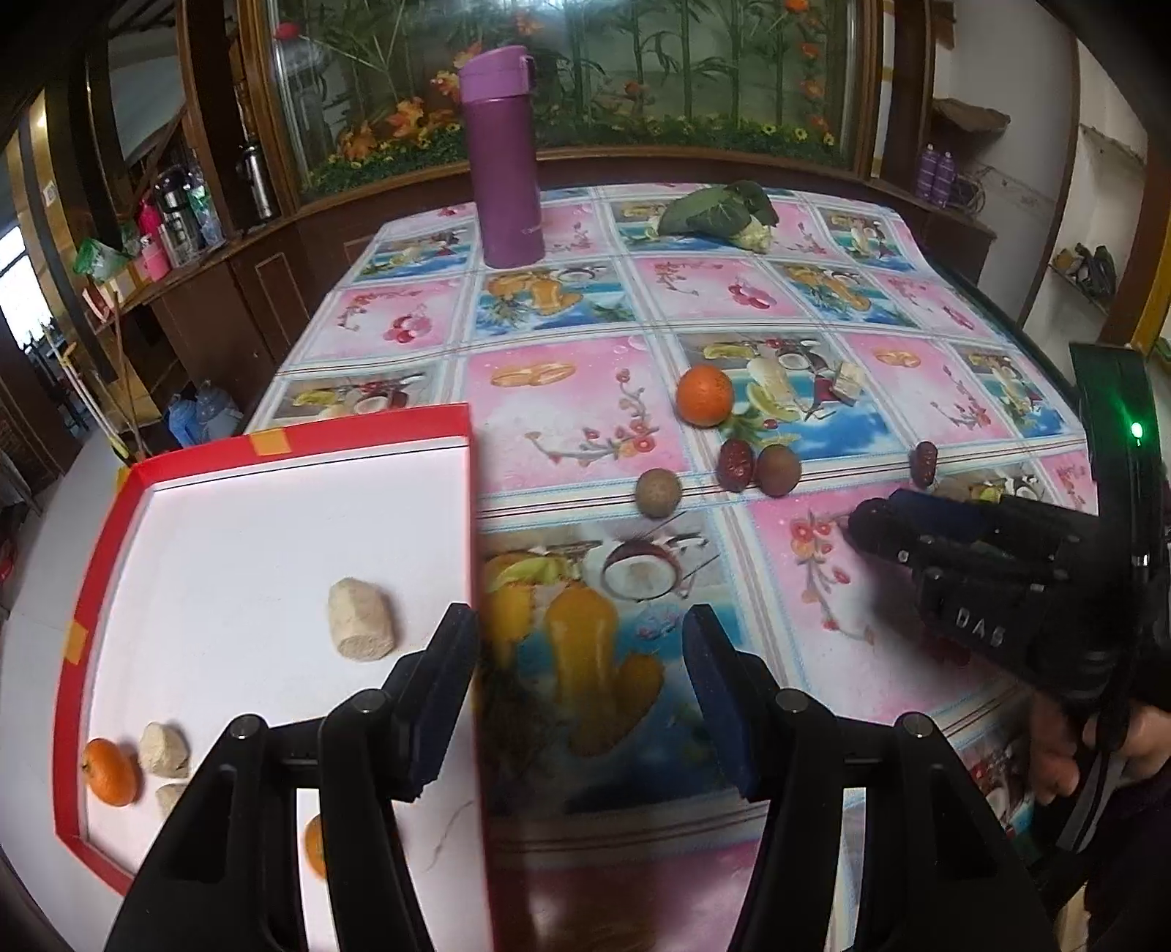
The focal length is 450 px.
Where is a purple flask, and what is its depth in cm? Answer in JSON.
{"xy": [514, 193], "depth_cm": 34.6}
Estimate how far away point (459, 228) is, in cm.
47.6
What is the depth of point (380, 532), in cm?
20.4
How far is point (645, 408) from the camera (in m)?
0.26
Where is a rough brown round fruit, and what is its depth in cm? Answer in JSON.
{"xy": [656, 491], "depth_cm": 19.9}
